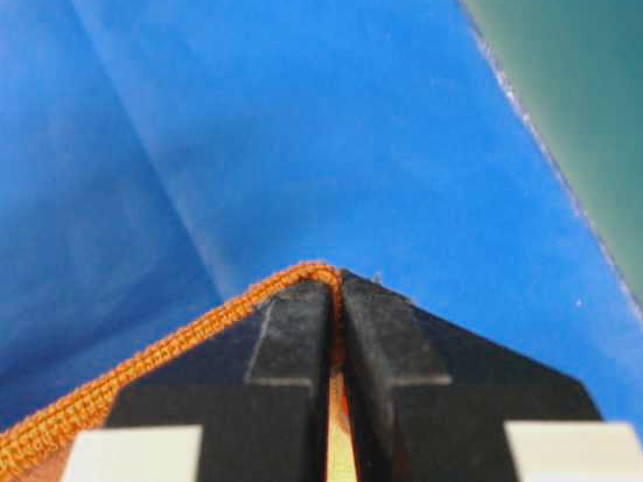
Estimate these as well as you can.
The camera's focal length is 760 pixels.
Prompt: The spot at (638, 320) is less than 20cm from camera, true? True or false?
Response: false

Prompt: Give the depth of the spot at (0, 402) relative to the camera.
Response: 28.3cm

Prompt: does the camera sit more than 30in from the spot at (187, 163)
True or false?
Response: false

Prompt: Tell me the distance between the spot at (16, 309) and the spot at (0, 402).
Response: 3.6cm

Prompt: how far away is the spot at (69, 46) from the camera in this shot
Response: 32.8cm

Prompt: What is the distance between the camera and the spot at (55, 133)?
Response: 31.6cm

